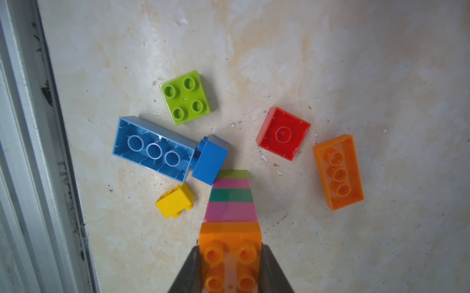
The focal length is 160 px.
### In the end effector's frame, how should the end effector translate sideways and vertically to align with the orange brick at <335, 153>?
right by 95 millimeters, up by 21 millimeters

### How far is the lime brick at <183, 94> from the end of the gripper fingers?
109 millimeters

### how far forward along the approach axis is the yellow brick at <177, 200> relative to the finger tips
62 millimeters

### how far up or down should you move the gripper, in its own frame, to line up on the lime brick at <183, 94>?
up by 70 millimeters

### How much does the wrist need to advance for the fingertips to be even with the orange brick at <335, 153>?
75 millimeters

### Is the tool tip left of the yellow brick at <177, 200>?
no

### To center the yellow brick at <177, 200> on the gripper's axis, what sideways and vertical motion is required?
left by 54 millimeters, down by 21 millimeters

